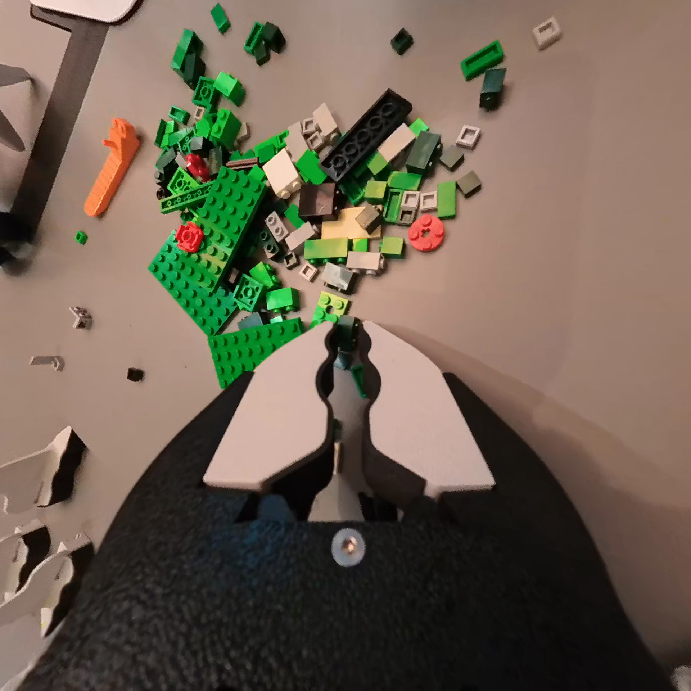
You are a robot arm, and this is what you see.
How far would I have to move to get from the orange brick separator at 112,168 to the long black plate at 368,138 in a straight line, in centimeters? Just about 19.5 centimeters.
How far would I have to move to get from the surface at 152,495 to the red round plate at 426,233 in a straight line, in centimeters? Just about 13.8 centimeters.
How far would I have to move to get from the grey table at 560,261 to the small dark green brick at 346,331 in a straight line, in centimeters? Just about 9.5 centimeters.
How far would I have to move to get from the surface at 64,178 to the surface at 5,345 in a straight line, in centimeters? Just about 16.1 centimeters.
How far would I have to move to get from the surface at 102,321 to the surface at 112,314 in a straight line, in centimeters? Just about 1.3 centimeters.
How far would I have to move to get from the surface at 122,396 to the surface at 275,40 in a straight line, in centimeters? Just about 24.5 centimeters.
